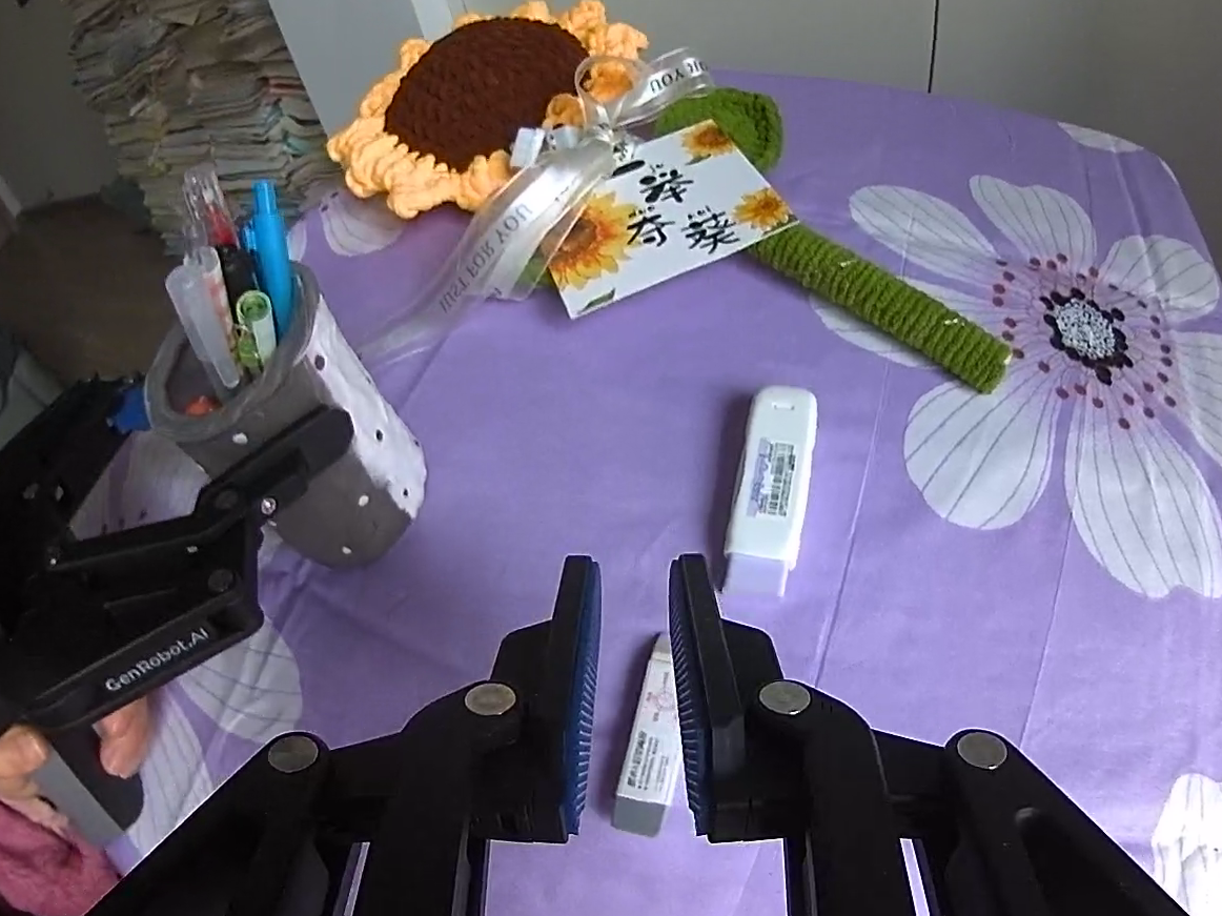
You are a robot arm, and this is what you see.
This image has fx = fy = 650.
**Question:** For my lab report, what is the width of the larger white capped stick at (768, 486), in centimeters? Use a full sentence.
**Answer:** The larger white capped stick at (768, 486) measures 2.5 centimeters across.

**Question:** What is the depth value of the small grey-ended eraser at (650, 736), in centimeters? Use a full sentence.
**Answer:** The z-distance from the camera to the small grey-ended eraser at (650, 736) is 18.2 centimeters.

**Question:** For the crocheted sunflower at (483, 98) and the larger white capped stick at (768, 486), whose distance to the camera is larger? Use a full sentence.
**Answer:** Comparing how far the crocheted sunflower at (483, 98) and the larger white capped stick at (768, 486) are from the camera, the farther is the crocheted sunflower.

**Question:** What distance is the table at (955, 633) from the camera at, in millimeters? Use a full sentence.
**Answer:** The distance from the camera to the table at (955, 633) is 186 millimeters.

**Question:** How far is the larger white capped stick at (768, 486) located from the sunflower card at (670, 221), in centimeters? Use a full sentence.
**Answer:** The straight-line distance between the larger white capped stick at (768, 486) and the sunflower card at (670, 221) is 13.5 centimeters.

